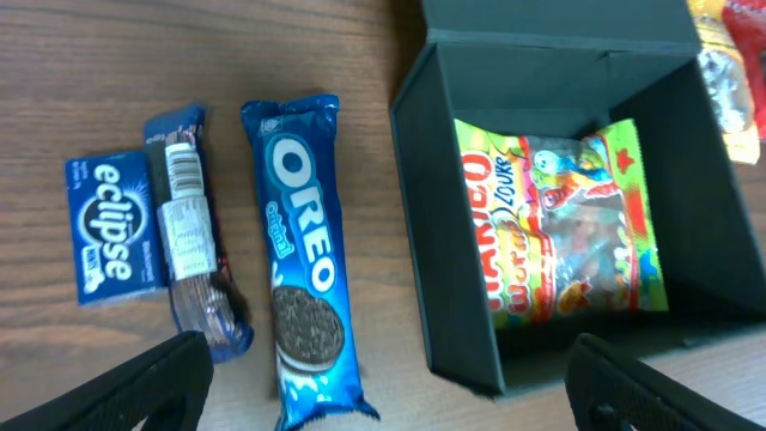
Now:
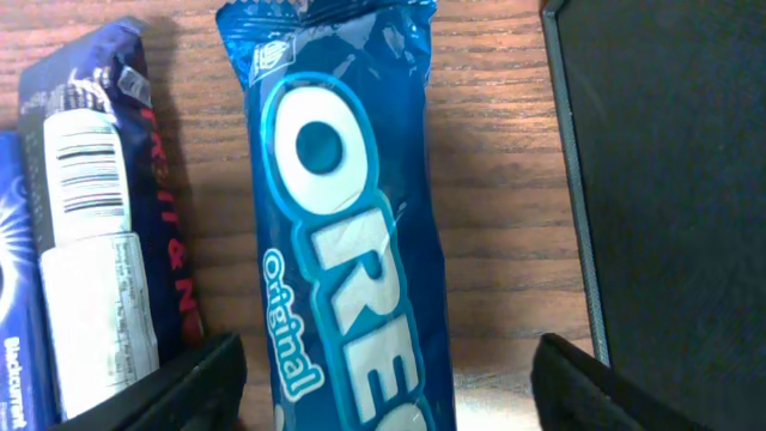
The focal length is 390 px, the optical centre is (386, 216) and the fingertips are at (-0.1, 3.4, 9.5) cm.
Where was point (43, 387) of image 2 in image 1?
[160, 264]
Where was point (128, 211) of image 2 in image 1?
[203, 186]
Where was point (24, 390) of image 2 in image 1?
[152, 265]
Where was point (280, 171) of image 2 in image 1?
[275, 171]
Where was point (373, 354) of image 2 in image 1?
[313, 238]
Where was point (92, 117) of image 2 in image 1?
[188, 146]
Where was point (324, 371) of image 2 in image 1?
[294, 246]
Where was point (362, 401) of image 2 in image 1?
[309, 255]
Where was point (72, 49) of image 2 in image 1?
[175, 115]
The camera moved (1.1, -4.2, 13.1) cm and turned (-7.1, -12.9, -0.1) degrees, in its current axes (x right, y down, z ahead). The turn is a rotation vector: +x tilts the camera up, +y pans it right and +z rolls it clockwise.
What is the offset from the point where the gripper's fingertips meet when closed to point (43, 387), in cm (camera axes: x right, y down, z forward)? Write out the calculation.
In image 1: (160, 264)
Lens distortion: small
Corrected for the turn = (160, 264) rotated by (7.1, 12.9, 0.1) degrees = (266, 213)
Parallax in x = 266 - 43 = 223 px
Pixels from centre = 266 - 386 = -120 px
Depth = (focal length * move right - pixels from centre * move ahead) / parallax = (390 * 1.1 - (-120) * 13.1) / 223 = (429 - (-1572)) / 223 = 2001 / 223 = 9.0 cm
Right of the camera = (x - centre x) * depth / focal length = (43 - 386) * 9.0 / 390 = -7.9 cm
Down from the camera = (y - centre y) * depth / focal length = (387 - 216) * 9.0 / 390 = 3.9 cm
Offset = (right, down, depth) - fingertips = (-7.9, 3.9, 9.0) - (-0.1, 3.4, 9.5) = (-7.8, 0.5, -0.5) cm
Between the fingers? no
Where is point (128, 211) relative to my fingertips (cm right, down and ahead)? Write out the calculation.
In image 1: (203, 186)
Lens distortion: small
Corrected for the turn = (203, 186) rotated by (7.1, 12.9, 0.1) degrees = (300, 140)
Parallax in x = 300 - 128 = 172 px
Pixels from centre = 300 - 386 = -86 px
Depth = (focal length * move right - pixels from centre * move ahead) / parallax = (390 * 1.1 - (-86) * 13.1) / 172 = (429 - (-1126.6)) / 172 = 1555.6 / 172 = 9.0 cm
Right of the camera = (x - centre x) * depth / focal length = (128 - 386) * 9.0 / 390 = -6.0 cm
Down from the camera = (y - centre y) * depth / focal length = (211 - 216) * 9.0 / 390 = -0.1 cm
Offset = (right, down, depth) - fingertips = (-6.0, -0.1, 9.0) - (-0.1, 3.4, 9.5) = (-5.9, -3.5, -0.5) cm
Between the fingers? no
